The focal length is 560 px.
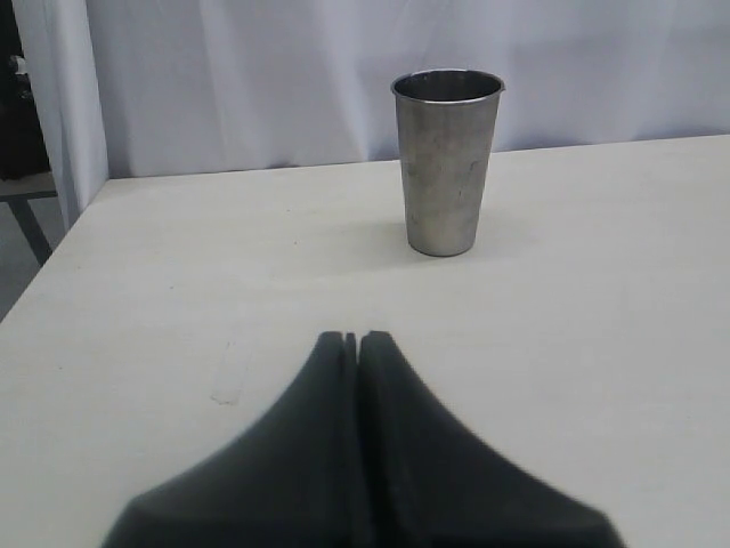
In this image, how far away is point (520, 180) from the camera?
0.608m

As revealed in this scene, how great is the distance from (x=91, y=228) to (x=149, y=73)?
17.6 centimetres

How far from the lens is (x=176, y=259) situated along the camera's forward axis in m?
0.513

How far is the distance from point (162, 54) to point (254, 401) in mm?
405

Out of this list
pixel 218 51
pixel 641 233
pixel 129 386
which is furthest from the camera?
pixel 218 51

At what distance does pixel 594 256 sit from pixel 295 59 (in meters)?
0.365

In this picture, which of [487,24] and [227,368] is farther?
[487,24]

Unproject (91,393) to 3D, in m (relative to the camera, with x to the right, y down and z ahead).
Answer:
(-0.181, 0.097, 0.378)

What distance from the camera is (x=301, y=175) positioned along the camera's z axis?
2.142 feet

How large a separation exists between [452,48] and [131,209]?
1.277 feet

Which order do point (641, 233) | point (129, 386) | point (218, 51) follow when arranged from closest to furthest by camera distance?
point (129, 386) < point (641, 233) < point (218, 51)

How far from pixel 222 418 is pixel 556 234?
0.330 meters

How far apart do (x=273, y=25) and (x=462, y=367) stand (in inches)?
16.08

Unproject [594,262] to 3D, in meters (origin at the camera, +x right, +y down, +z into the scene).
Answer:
(0.194, 0.011, 0.473)

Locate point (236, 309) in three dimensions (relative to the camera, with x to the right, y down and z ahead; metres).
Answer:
(-0.100, 0.049, 0.445)

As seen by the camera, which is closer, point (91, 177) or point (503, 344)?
point (503, 344)

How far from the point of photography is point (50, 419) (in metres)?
0.361

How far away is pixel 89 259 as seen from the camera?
52.1cm

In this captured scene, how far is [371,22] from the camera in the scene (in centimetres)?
60.0

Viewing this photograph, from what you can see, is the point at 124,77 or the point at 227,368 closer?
the point at 227,368

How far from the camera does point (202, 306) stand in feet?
1.482

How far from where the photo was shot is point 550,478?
0.305m

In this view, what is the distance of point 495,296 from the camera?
0.442 m
